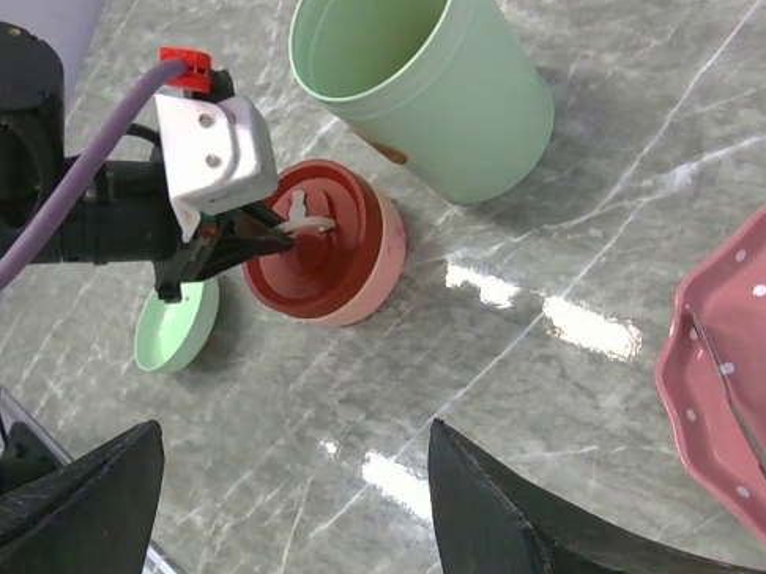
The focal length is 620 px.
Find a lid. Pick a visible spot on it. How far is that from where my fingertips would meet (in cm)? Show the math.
Where the fingertips would meet: at (291, 436), depth: about 14.9 cm
Lid: at (308, 283), depth: about 44.8 cm
Ahead = object depth - fingertip depth = 44.8 - 14.9 = 29.9 cm
Right of the fingertips: about 0.1 cm
Down from the fingertips: about -7.4 cm
Total distance = sqrt(ahead^2 + right^2 + down^2) = sqrt(29.9^2 + 0.1^2 + (-7.4)^2) = 30.8 cm
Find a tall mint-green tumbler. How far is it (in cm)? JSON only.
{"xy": [423, 67], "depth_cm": 30.6}
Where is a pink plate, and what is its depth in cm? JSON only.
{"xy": [746, 292], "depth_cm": 32.8}
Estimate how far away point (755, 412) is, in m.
0.319
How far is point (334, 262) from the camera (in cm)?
43.8
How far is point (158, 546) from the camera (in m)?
0.585
